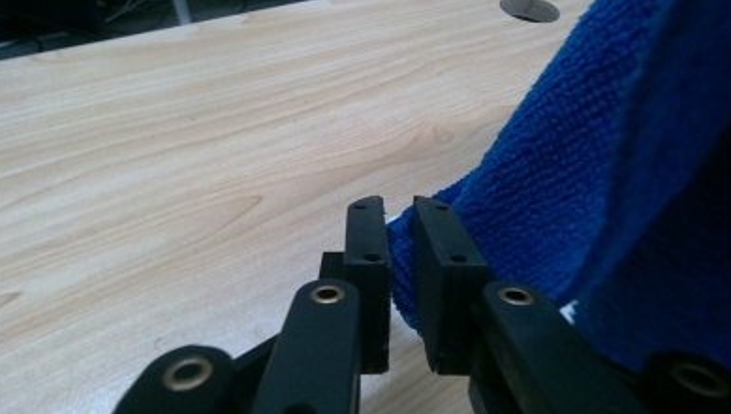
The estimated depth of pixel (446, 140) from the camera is 8.9 inches.
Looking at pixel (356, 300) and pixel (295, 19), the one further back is pixel (295, 19).
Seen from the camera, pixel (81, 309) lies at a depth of 5.8 inches.
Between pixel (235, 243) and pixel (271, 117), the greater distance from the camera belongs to pixel (271, 117).
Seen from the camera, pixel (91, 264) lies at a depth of 6.3 inches.
